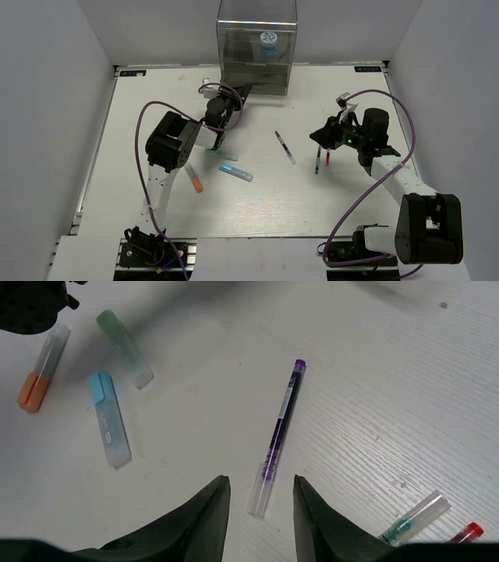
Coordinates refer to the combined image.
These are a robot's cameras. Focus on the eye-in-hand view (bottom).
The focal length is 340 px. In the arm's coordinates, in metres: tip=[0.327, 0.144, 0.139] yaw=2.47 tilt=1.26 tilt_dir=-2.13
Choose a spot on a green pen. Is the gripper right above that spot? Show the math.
Green pen: at (415, 518)
Going straight down, the gripper lands at: (318, 523)
Error right in the picture ≈ 0.071 m
Error up in the picture ≈ 0.001 m
Picture right, in the arm's axes = (cos(yaw), sin(yaw)) = (cos(2.47), sin(2.47)) = (-0.783, 0.622)
Picture up, in the arm's axes = (-sin(yaw), cos(yaw)) = (-0.622, -0.783)
Move = error right * picture right + error up * picture up = 0.071 * (-0.783, 0.622) + 0.001 * (-0.622, -0.783) = (-0.056, 0.043) m
New position = tip + move = (0.327, 0.144) + (-0.056, 0.043) = (0.271, 0.187) m
Length of the move = sqrt((-0.056)^2 + 0.043^2) = 0.071 m
Lined up (within 0.02 m)? 0.071 >= 0.02, so no
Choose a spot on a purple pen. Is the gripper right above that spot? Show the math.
Purple pen: at (281, 420)
Going straight down, the gripper lands at: (318, 523)
Error right in the picture ≈ -0.027 m
Error up in the picture ≈ 0.087 m
Picture right, in the arm's axes = (cos(yaw), sin(yaw)) = (cos(2.47), sin(2.47)) = (-0.783, 0.622)
Picture up, in the arm's axes = (-sin(yaw), cos(yaw)) = (-0.622, -0.783)
Move = error right * picture right + error up * picture up = -0.027 * (-0.783, 0.622) + 0.087 * (-0.622, -0.783) = (-0.033, -0.085) m
New position = tip + move = (0.327, 0.144) + (-0.033, -0.085) = (0.294, 0.059) m
Length of the move = sqrt((-0.033)^2 + (-0.085)^2) = 0.091 m
Lined up (within 0.02 m)? 0.091 >= 0.02, so no
